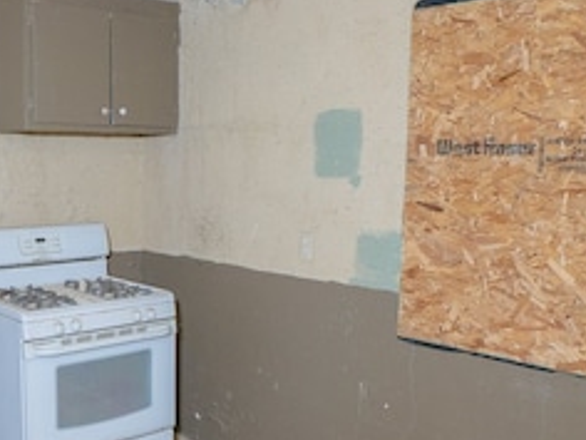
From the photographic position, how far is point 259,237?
342 cm

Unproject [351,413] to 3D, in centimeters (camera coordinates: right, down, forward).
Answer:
(23, 83, 308)

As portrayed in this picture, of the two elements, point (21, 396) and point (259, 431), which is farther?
point (259, 431)

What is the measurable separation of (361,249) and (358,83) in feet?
2.21

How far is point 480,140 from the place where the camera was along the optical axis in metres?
2.63

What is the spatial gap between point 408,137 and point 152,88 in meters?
1.41

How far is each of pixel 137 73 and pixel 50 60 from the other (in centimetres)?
49

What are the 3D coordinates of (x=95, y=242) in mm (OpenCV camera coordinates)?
(-1064, 120, 3693)

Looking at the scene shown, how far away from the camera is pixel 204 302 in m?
3.69

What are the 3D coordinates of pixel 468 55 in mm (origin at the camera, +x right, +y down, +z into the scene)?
(584, -564, 2659)

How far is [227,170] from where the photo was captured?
3542mm

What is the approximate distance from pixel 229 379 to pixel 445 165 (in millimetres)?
1586

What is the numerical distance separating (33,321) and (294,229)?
1215 millimetres

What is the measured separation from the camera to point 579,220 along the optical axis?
2429 mm

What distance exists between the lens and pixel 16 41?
10.2 feet

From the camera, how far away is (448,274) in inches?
108

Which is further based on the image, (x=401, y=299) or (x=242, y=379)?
(x=242, y=379)

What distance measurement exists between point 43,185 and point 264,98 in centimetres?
121

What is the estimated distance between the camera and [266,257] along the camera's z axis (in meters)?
3.38

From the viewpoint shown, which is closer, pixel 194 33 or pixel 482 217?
pixel 482 217

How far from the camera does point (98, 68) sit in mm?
3338
